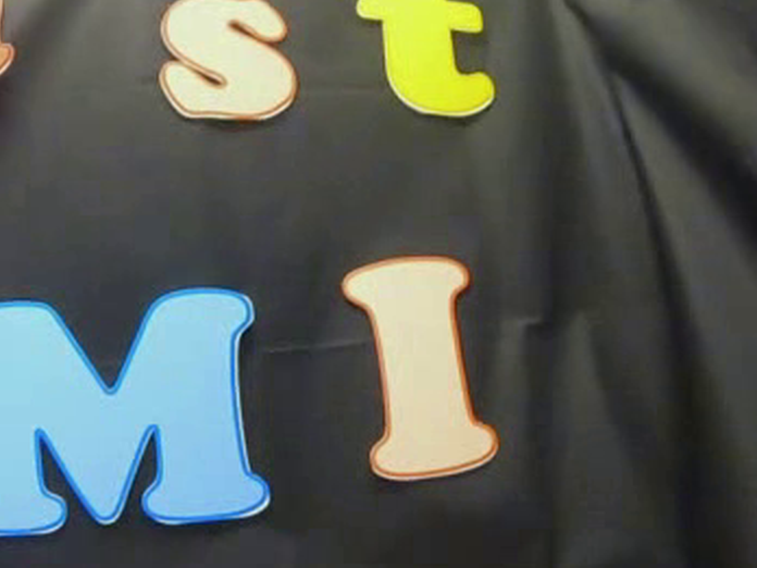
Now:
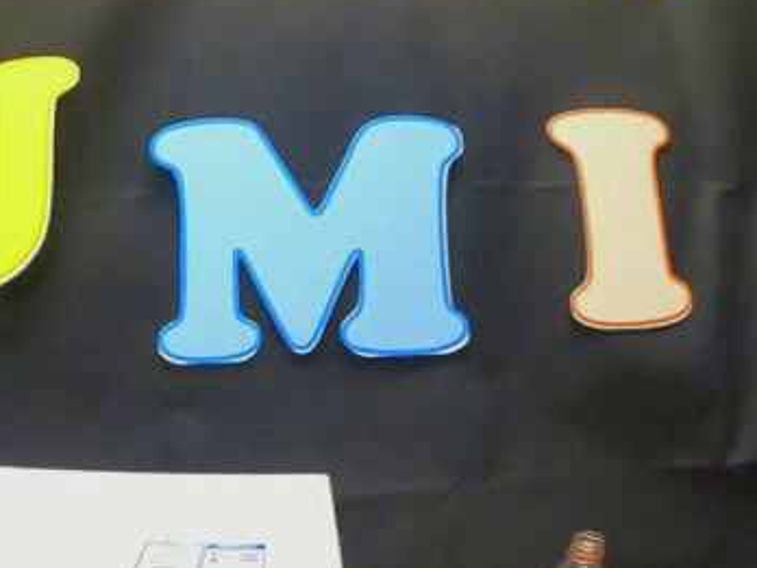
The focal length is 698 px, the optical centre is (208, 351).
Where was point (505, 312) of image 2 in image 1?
[305, 471]
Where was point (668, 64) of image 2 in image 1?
[471, 200]
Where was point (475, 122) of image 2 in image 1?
[268, 287]
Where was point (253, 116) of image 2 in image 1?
[49, 297]
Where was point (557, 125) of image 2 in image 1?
[353, 281]
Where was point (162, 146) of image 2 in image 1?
out of view
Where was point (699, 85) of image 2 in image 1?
[503, 218]
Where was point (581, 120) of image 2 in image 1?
[377, 274]
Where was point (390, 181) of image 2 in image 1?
[182, 356]
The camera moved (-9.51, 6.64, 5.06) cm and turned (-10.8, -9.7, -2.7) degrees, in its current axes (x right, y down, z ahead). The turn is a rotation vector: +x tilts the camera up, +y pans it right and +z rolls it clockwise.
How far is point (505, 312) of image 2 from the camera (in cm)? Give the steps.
Match in image 1: (305, 471)
Lens distortion: too large to triangulate
Depth by eye: about 74.3 cm
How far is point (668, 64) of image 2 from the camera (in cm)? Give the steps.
Match in image 1: (471, 200)
Lens distortion: too large to triangulate
Depth by eye: about 68.8 cm
